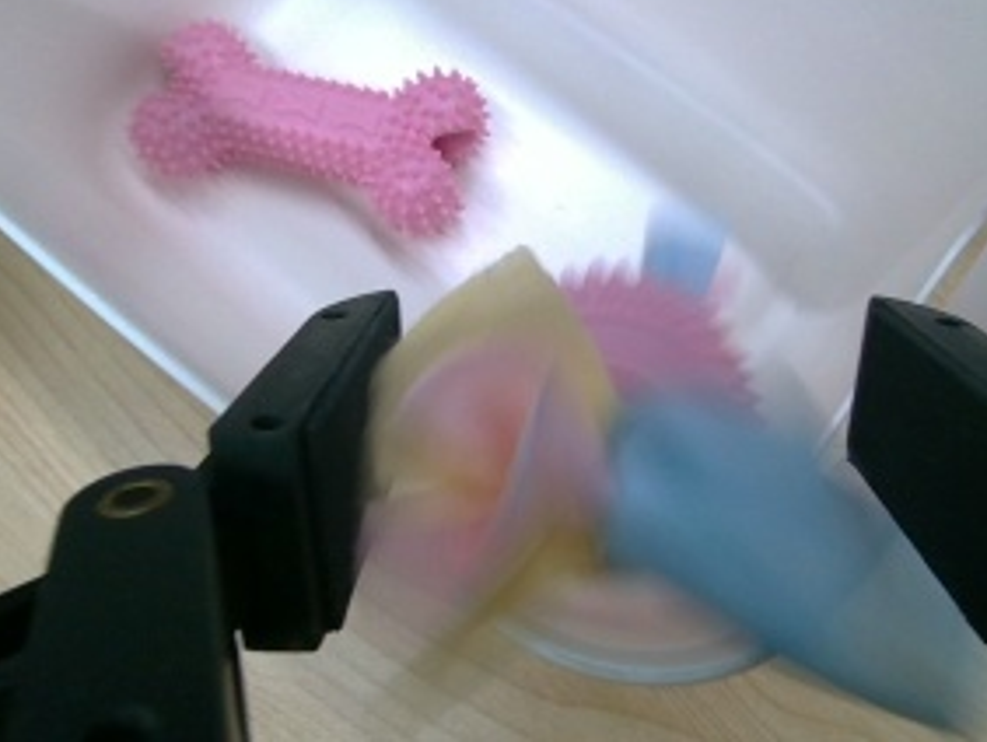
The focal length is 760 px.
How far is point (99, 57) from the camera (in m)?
0.248
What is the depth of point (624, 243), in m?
0.267
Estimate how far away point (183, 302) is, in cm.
24.9
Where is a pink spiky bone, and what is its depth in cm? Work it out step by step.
Location: (306, 127)
Opposite edges: (162, 86), (464, 164)
Apparent span = sqrt((464 - 162)**2 + (164 - 86)**2) = 312 px
Actual span ~ 10.7 cm
Depth = focal length * actual span / apparent span = 760 * 10.7 / 312 = 26.1 cm
